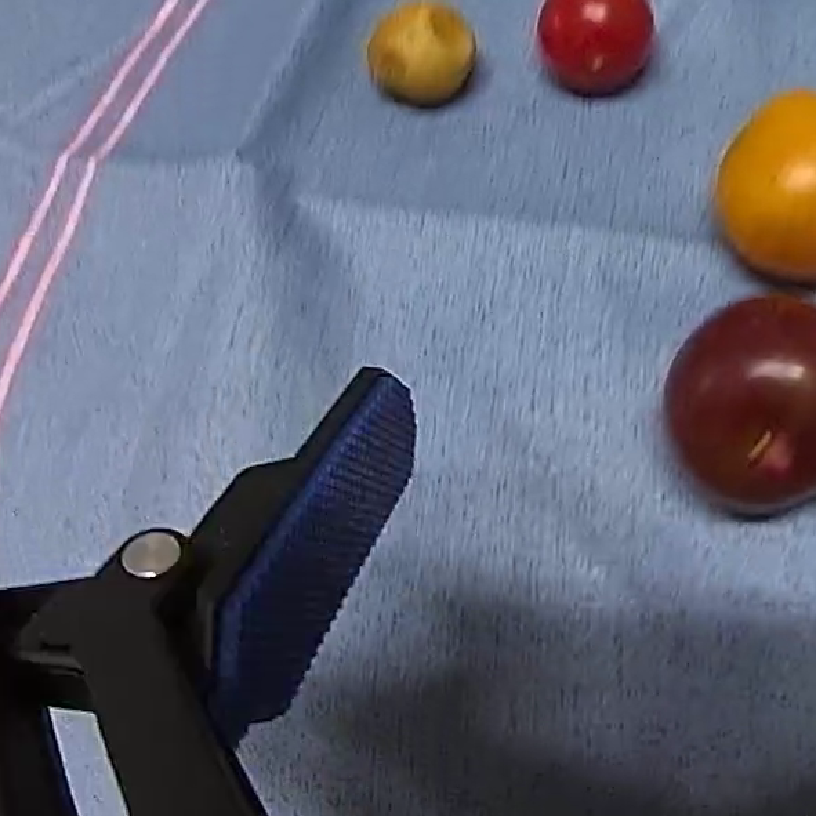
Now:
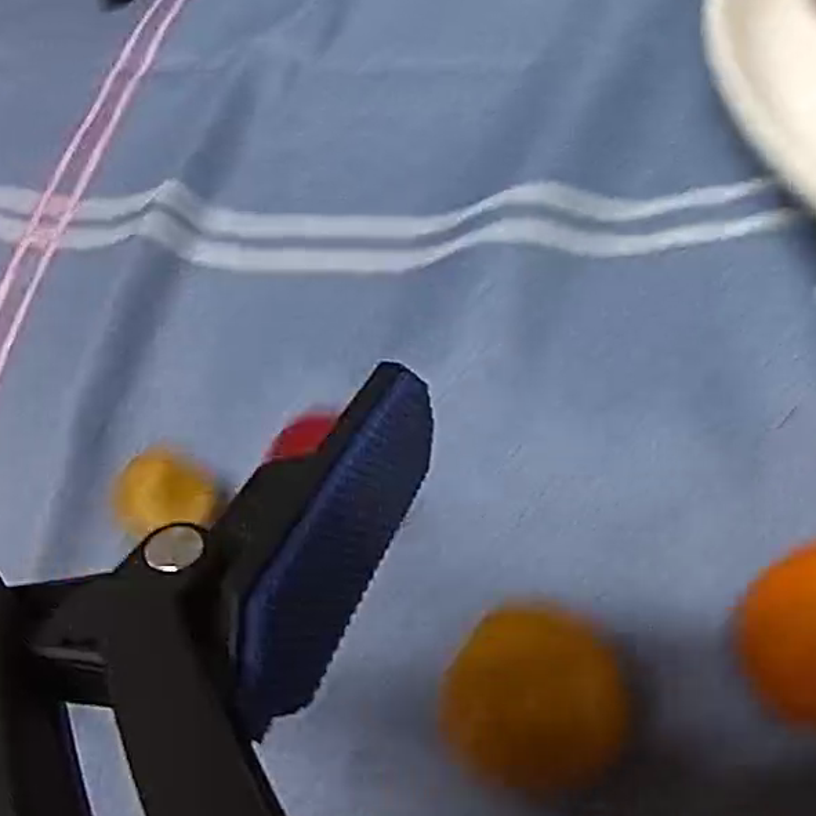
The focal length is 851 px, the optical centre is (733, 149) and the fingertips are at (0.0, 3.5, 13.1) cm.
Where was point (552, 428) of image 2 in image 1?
[792, 20]
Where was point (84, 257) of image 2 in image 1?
out of view
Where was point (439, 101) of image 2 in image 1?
out of view
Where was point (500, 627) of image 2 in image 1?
[779, 107]
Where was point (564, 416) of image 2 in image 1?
[800, 14]
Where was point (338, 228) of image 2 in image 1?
out of view
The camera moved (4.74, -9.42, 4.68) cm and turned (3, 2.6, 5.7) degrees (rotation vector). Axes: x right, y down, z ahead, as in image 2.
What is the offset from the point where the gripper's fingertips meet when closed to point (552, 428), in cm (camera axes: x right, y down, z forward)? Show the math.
In image 1: (792, 20)
Lens distortion: large, but it mostly cancels out here
Corrected for the turn = (792, 20) rotated by (-3, -2.6, -5.7) degrees = (742, 62)
Disparity in y = 62 - 428 = -366 px
Pixels from centre = 62 - 149 = -87 px
Depth = (focal length * move down - pixels from centre * move ahead) / disparity = (851 * (-9.42) - (-87) * 4.68) / (-366) = (-8016.42 - (-407.16)) / (-366) = -7609.26 / (-366) = 20.8 cm
Right of the camera ≈ -4.7 cm
Down from the camera ≈ 7.2 cm
Offset = (right, down, depth) - fingertips = (-4.7, 7.2, 20.8) - (0.0, 3.5, 13.1) = (-4.7, 3.7, 7.7) cm
Would the fingertips close on that exact spot? no
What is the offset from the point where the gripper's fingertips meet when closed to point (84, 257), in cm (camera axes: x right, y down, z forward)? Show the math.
In image 1: out of view, so can't triangulate
Depth ≈ 21.7 cm
Right of the camera ≈ -21.2 cm
Down from the camera ≈ 3.6 cm
Offset = (right, down, depth) - fingertips = (-21.2, 3.6, 21.7) - (0.0, 3.5, 13.1) = (-21.2, 0.1, 8.6) cm
Would the fingertips close on that exact spot? no
